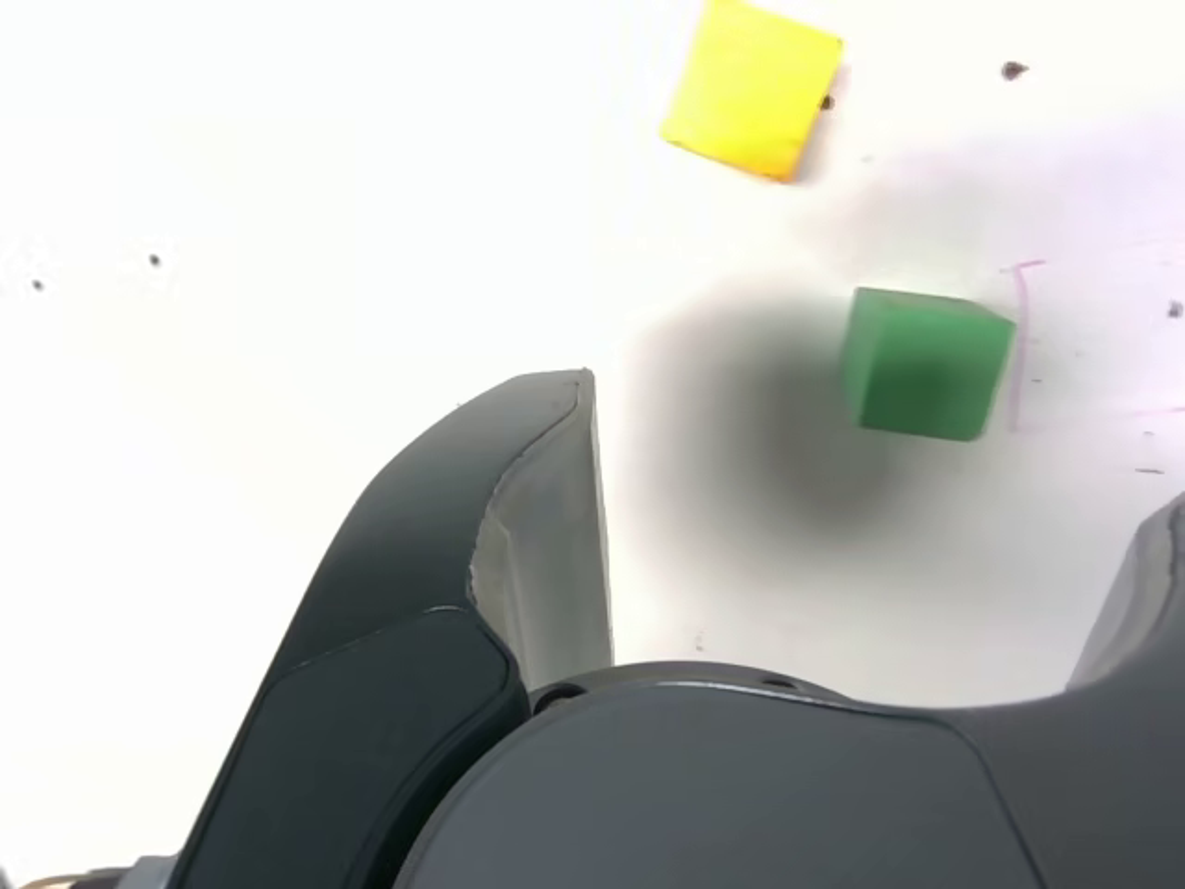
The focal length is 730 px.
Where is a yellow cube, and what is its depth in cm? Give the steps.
Position in the image: (750, 87)
Opposite edges: (686, 64), (817, 114)
Span in the image = sqrt((817 - 686)^2 + (114 - 64)^2) = 140 px
Real span ≈ 4.0 cm
Depth = focal length * real span / span in the image = 730 * 4.0 / 140 = 20.9 cm
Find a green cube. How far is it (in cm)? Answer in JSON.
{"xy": [926, 363], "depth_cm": 22.6}
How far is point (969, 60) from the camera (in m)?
0.227
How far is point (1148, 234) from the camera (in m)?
0.238
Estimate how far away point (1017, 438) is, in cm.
26.9
